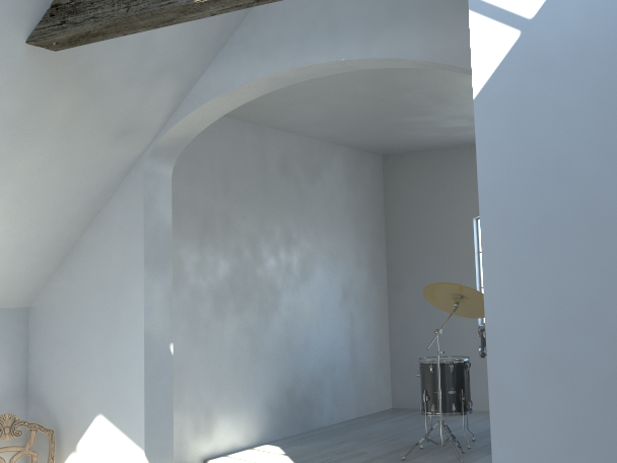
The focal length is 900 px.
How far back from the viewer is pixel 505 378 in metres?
3.07

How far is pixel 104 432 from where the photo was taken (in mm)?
5794

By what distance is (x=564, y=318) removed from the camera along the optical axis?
2966 mm

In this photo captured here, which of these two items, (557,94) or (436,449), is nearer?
(557,94)

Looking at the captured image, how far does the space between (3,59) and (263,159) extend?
13.9 feet

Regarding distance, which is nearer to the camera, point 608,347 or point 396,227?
point 608,347

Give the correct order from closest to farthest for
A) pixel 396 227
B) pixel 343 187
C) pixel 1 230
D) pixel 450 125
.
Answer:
pixel 1 230 < pixel 450 125 < pixel 343 187 < pixel 396 227

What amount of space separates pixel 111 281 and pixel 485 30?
11.2ft

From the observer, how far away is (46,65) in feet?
15.4

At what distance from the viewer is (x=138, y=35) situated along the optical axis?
4.93 meters

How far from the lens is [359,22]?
16.2ft

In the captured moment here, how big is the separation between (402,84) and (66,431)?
3501 millimetres

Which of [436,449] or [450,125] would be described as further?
[450,125]

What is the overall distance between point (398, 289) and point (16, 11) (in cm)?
684

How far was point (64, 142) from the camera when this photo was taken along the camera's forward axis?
5.21 m

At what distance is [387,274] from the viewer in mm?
10565

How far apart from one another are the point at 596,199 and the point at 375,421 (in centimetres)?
679

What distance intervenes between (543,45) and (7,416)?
4.30m

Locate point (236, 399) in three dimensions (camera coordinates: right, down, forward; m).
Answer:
(-0.62, 1.47, 8.05)

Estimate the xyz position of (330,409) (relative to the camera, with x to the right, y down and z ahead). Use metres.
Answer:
(0.23, 1.82, 9.33)

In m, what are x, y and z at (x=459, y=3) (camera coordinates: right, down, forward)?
(0.79, -1.19, 4.60)

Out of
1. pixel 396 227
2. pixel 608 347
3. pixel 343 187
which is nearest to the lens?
pixel 608 347

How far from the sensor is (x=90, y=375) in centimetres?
588
